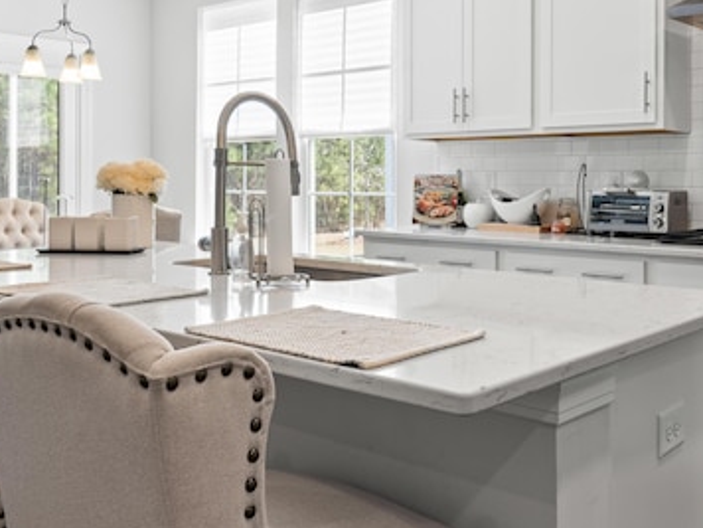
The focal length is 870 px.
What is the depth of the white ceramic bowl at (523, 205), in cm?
428.9
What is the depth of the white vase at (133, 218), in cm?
303.3
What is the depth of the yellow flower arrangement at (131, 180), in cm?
300.8
